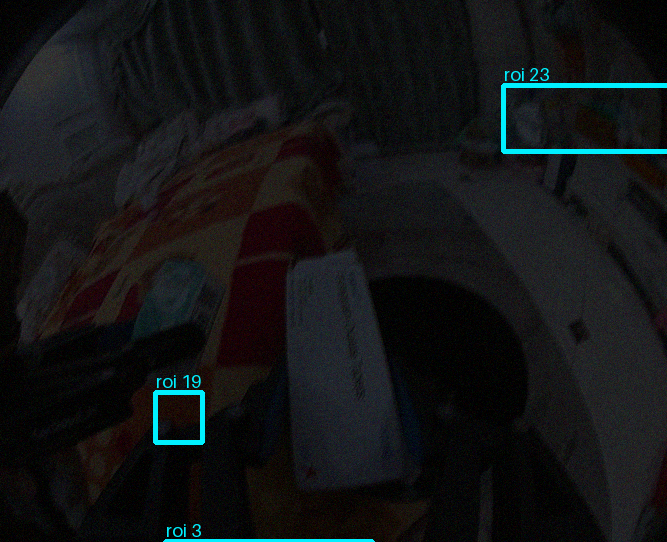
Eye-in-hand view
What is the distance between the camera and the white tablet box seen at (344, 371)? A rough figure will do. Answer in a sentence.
Relative to the camera, the white tablet box seen at (344, 371) sits at a depth of 4 inches.
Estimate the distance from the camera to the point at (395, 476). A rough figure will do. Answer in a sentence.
The camera's distance to the point at (395, 476) comes out to 3 inches.
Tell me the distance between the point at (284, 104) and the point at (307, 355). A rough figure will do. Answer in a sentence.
The straight-line distance between the point at (284, 104) and the point at (307, 355) is 68 inches.
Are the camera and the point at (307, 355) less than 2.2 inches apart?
nope
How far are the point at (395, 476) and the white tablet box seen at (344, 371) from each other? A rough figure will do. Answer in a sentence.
The actual distance between the point at (395, 476) and the white tablet box seen at (344, 371) is close to 2 inches.
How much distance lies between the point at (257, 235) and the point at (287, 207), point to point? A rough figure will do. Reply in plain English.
Straight-line distance, the point at (257, 235) to the point at (287, 207): 3 inches.
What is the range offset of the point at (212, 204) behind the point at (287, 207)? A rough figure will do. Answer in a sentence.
Seen from the camera, the point at (212, 204) lies further off than the point at (287, 207) by about 4 inches.
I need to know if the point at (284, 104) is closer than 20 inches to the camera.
nope
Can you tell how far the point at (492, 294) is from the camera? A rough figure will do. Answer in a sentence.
The camera sees the point at (492, 294) at a depth of 29 inches.
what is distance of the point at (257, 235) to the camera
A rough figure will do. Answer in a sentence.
The camera is separated from the point at (257, 235) by 13 inches.
